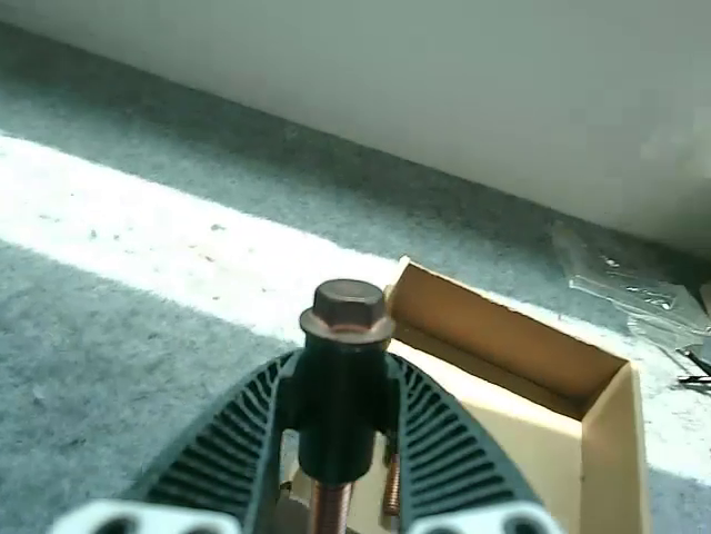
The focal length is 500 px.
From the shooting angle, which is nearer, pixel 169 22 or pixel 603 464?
pixel 603 464

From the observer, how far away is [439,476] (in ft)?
0.280

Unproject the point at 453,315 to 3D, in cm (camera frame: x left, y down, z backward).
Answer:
(-5.3, 3.0, -31.3)

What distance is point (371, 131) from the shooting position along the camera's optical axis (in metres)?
0.475

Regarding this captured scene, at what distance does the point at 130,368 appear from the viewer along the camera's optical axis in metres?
0.260

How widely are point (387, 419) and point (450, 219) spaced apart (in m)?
0.335

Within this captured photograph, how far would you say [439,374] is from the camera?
308 millimetres

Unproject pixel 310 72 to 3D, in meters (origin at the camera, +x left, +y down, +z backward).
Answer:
(0.052, -0.175, -0.451)

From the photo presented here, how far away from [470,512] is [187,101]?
1.511ft

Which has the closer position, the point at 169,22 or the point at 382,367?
the point at 382,367

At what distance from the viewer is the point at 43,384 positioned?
24.2 cm

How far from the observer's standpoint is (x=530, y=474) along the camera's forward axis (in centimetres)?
27.7

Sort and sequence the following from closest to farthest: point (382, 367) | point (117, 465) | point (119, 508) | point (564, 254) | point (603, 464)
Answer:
point (119, 508) → point (382, 367) → point (117, 465) → point (603, 464) → point (564, 254)

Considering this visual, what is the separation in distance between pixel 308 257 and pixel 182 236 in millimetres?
85

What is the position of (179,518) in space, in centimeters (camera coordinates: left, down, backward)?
(2.6, 3.5, -7.0)

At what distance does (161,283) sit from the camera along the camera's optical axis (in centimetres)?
30.4

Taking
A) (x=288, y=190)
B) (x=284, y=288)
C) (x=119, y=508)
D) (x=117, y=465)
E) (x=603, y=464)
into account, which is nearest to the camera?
(x=119, y=508)

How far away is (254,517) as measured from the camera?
76mm

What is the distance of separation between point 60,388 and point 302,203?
21.2cm

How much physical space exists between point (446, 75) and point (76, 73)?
1.063ft

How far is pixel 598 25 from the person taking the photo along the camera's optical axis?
38.4 centimetres

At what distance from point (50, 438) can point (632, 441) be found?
0.278 m

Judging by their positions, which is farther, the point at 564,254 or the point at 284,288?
the point at 564,254
